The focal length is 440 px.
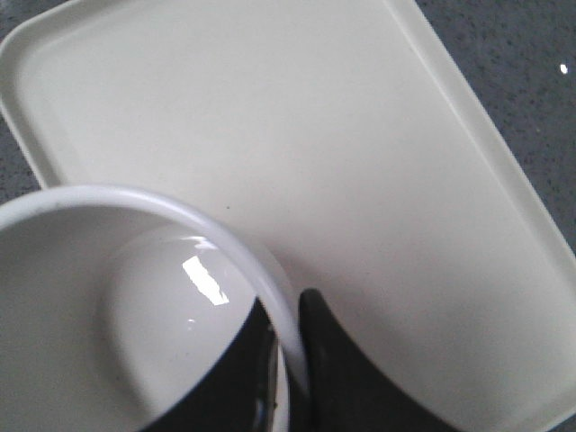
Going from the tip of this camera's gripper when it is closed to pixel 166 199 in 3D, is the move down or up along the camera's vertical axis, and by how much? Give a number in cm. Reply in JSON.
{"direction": "up", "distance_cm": 3.3}

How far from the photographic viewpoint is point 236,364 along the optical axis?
0.263ft

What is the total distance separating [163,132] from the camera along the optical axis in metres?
0.236

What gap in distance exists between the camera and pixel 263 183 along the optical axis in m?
0.235

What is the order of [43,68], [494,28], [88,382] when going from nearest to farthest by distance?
[88,382], [43,68], [494,28]

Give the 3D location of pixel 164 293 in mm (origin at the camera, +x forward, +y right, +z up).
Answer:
(173, -47, -34)

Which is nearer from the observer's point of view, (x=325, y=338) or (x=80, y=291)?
(x=325, y=338)

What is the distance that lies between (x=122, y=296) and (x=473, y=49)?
0.743ft

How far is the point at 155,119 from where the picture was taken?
9.30 inches

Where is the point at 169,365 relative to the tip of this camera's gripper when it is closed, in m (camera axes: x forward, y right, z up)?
(0.054, -0.047, -0.029)

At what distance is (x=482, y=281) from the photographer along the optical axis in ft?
0.775

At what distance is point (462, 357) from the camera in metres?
0.230

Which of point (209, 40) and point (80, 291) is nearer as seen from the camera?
point (80, 291)

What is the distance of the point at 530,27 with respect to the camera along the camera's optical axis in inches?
10.21

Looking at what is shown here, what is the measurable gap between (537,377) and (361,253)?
0.111 m

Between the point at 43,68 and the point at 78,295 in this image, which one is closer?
the point at 78,295

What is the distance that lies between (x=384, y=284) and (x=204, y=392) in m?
0.175

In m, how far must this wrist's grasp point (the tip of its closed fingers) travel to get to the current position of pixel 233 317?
0.064

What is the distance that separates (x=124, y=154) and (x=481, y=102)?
0.648 ft

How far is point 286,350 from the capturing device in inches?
3.62

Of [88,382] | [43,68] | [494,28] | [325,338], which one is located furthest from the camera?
[494,28]

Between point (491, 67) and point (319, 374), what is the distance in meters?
0.235

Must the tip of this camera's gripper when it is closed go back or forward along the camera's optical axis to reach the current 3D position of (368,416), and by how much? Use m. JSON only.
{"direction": "back", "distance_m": 0.054}

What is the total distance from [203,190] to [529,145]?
18.2 centimetres

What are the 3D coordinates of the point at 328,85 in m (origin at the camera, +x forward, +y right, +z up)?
(0.245, 0.024, 0.066)

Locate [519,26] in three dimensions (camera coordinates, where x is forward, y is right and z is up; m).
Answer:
(0.259, 0.136, 0.104)

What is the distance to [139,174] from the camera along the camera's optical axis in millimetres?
232
